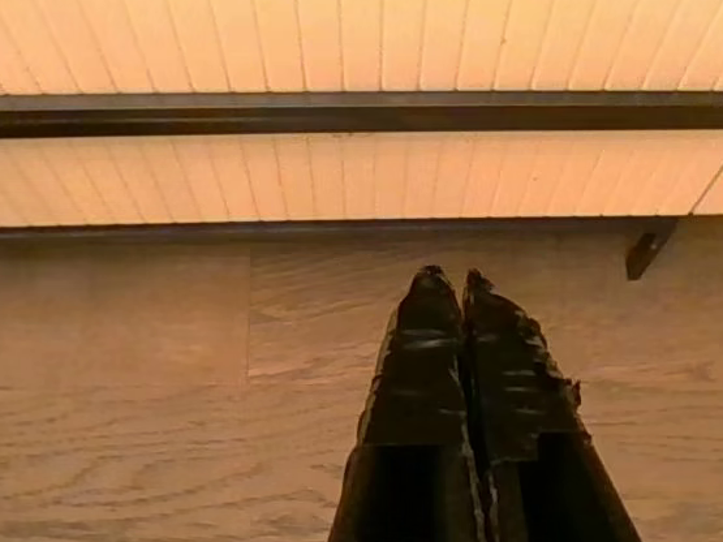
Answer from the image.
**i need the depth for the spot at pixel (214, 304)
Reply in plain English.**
Its depth is about 71 cm.

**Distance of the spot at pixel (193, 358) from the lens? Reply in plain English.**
The camera is 68 cm from the spot at pixel (193, 358).

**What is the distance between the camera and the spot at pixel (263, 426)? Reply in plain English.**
The spot at pixel (263, 426) sits about 65 cm away.

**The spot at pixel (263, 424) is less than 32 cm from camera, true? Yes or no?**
no

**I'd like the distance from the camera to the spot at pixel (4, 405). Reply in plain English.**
Close to 67 cm.

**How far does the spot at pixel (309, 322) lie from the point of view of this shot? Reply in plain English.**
Approximately 69 cm.

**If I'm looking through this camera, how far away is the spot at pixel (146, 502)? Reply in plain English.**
About 63 cm from the camera.

